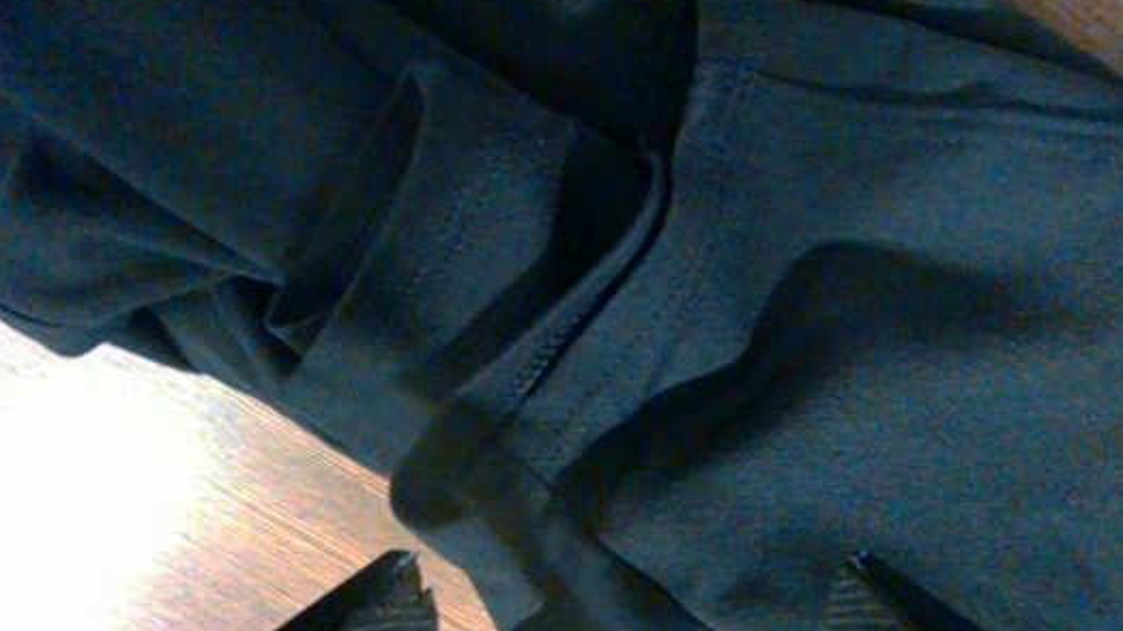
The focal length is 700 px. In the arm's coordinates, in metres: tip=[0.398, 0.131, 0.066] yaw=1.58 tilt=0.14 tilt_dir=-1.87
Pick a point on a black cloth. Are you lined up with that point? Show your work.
Black cloth: at (698, 243)
Going straight down, the gripper lands at: (657, 431)
Gap right in the image ~ 0.006 m
Gap up in the image ~ 0.035 m
Image right, in the arm's axes = (cos(yaw), sin(yaw)) = (cos(1.58), sin(1.58)) = (-0.009, 1.000)
Image up, in the arm's axes = (-sin(yaw), cos(yaw)) = (-1.000, -0.009)
Move = gap right * image right + gap up * image up = 0.006 * (-0.009, 1.000) + 0.035 * (-1.000, -0.009) = (-0.035, 0.006) m
Target = tip + move = (0.398, 0.131) + (-0.035, 0.006) = (0.363, 0.137) m
Length of the move = sqrt((-0.035)**2 + 0.006**2) = 0.036 m
Lined up (within 0.02 m)? 0.036 >= 0.02, so no
